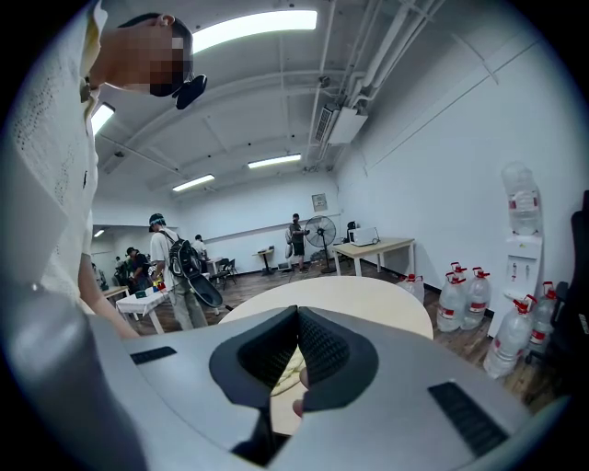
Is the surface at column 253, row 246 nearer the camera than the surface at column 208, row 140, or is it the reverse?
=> The surface at column 208, row 140
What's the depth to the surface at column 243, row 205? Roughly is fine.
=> 530 centimeters
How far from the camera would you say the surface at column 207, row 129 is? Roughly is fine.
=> 246 centimeters
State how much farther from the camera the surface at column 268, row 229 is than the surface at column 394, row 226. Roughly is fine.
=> 299 centimeters
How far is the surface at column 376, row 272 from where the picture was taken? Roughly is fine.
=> 306 centimeters
